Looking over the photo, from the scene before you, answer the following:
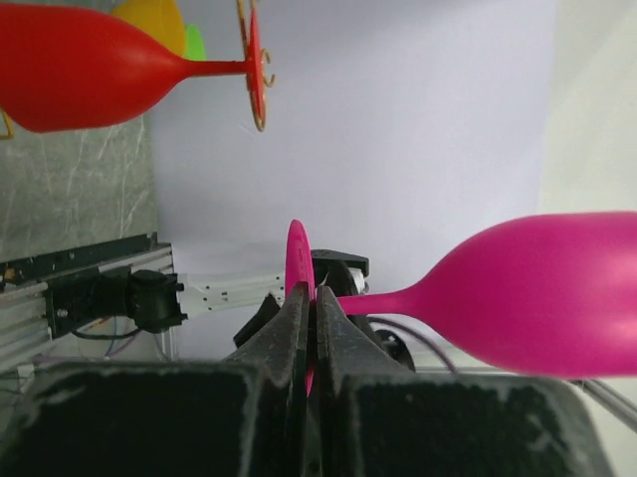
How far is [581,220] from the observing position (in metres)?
0.177

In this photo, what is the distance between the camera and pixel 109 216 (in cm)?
67.0

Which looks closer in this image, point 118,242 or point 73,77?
point 73,77

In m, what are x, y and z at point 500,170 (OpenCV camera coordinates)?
(0.400, -0.156, 0.847)

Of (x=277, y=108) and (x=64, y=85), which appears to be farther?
(x=277, y=108)

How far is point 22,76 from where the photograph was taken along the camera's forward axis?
246 mm

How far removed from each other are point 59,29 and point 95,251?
469 millimetres

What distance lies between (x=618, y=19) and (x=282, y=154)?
2.559ft

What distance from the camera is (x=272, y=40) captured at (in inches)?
32.66

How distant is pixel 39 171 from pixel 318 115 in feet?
1.741

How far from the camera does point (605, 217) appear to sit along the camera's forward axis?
0.593ft

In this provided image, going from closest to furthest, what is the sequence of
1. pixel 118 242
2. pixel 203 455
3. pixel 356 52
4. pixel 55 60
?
pixel 203 455 < pixel 55 60 < pixel 118 242 < pixel 356 52

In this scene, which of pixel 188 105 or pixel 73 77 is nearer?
pixel 73 77

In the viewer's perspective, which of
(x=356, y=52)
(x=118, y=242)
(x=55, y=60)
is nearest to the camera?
(x=55, y=60)

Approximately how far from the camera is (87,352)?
0.612m

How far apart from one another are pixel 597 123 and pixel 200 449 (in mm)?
1093

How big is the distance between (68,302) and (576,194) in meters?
1.039

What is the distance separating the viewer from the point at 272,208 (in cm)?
87.9

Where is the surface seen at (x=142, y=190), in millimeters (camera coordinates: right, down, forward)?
(-354, -104, 786)

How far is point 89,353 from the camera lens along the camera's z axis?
614 millimetres

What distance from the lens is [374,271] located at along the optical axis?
90.0cm

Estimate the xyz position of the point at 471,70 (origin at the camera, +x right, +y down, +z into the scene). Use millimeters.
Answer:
(326, -363, 817)

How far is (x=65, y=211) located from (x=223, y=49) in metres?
0.492
